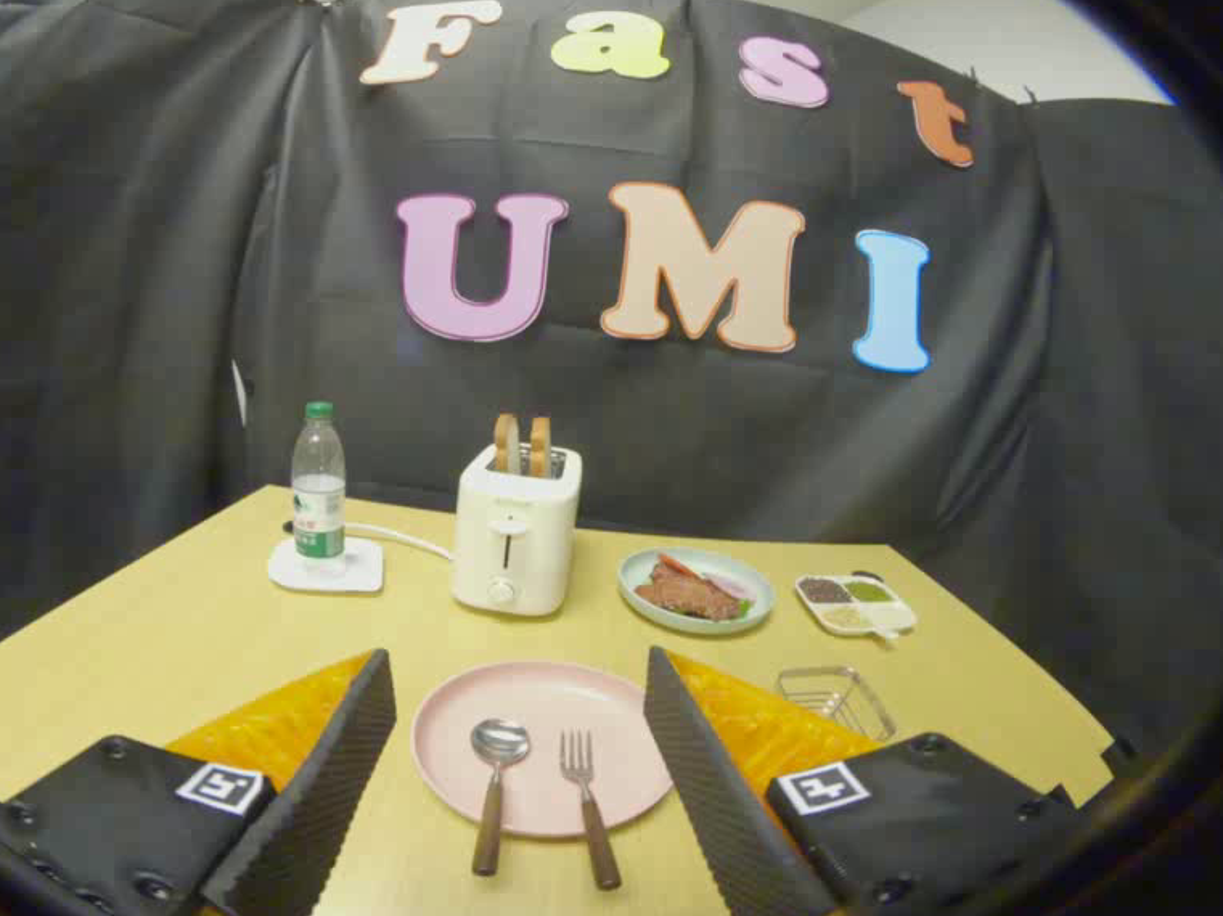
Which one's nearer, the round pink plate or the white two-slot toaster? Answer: The round pink plate.
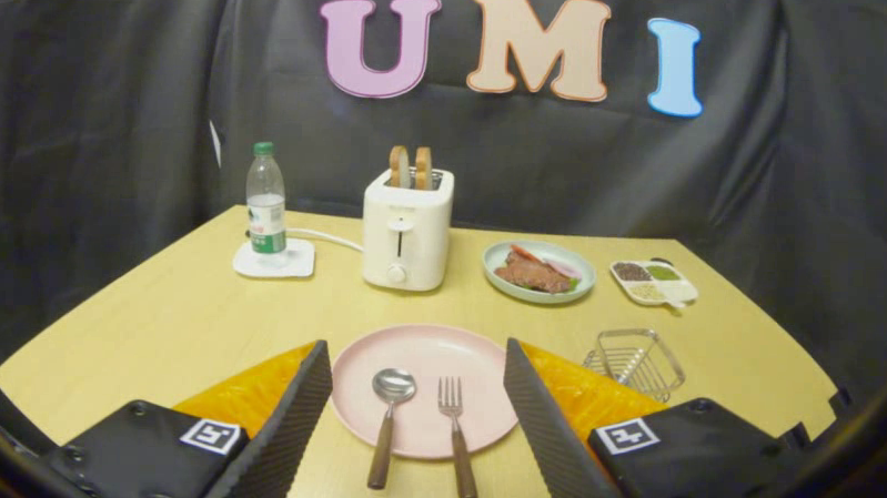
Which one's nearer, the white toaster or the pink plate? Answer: The pink plate.
